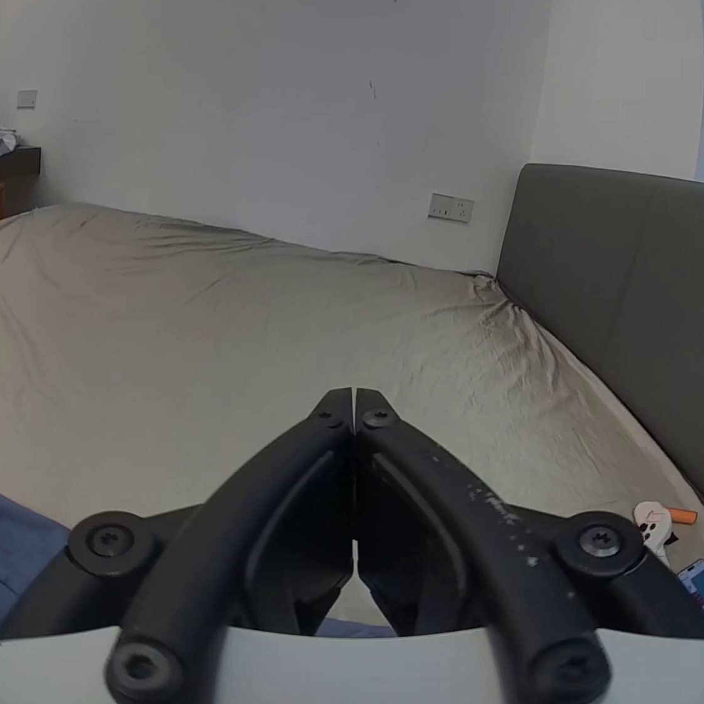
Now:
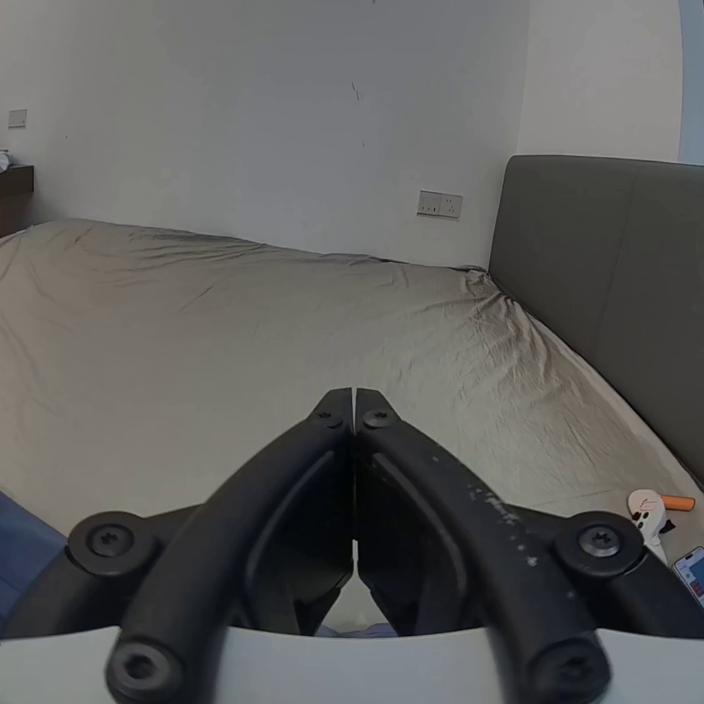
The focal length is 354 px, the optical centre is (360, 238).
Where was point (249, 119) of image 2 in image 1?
[264, 112]
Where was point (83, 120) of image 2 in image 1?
[94, 103]
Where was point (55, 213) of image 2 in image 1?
[60, 196]
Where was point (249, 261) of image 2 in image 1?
[257, 255]
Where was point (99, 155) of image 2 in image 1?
[108, 140]
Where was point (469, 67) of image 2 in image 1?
[488, 72]
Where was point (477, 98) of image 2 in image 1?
[494, 103]
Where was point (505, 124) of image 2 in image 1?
[520, 131]
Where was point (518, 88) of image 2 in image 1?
[535, 96]
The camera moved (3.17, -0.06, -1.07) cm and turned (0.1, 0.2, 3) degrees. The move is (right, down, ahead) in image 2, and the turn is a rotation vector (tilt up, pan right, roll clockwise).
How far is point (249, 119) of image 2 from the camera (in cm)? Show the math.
Match in image 1: (264, 112)
Lens distortion: too large to triangulate
Depth by eye ≈ 128.1 cm
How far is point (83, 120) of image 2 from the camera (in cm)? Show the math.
Match in image 1: (94, 103)
Lens distortion: too large to triangulate
Depth by eye ≈ 123.9 cm
